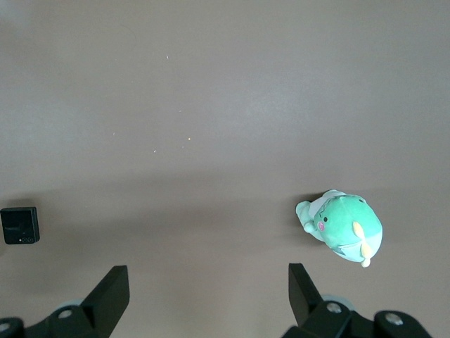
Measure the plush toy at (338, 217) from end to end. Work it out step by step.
True size ≈ 14.7 cm
Edge pixels: (314, 200), (379, 247)
Apparent size = √((379 - 314)² + (247 - 200)²) = 80 px
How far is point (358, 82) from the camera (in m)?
0.574
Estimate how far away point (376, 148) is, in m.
0.591
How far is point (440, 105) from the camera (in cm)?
57.6
